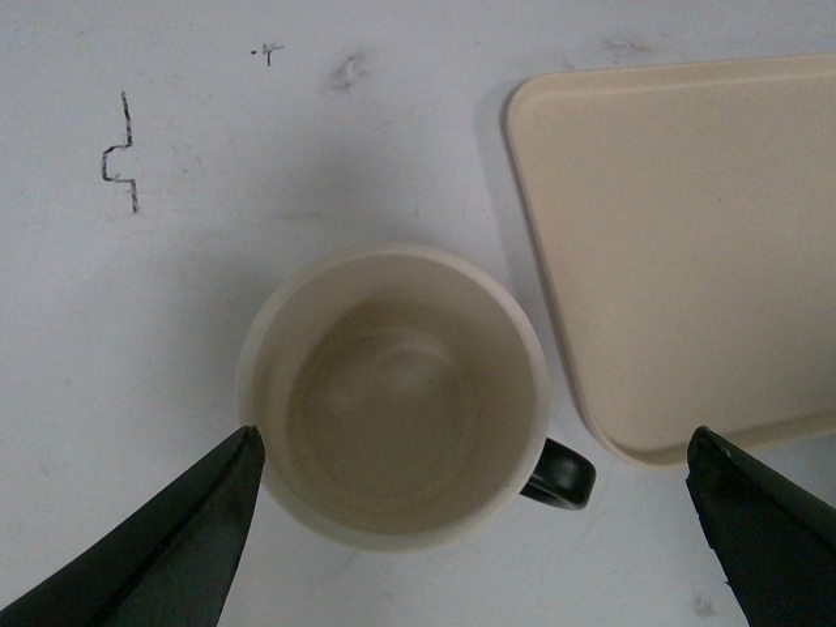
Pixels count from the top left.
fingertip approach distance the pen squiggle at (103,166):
18 cm.
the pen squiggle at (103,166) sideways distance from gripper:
Left 16 cm.
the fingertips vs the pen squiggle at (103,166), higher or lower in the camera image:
Lower.
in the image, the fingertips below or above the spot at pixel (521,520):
Above.
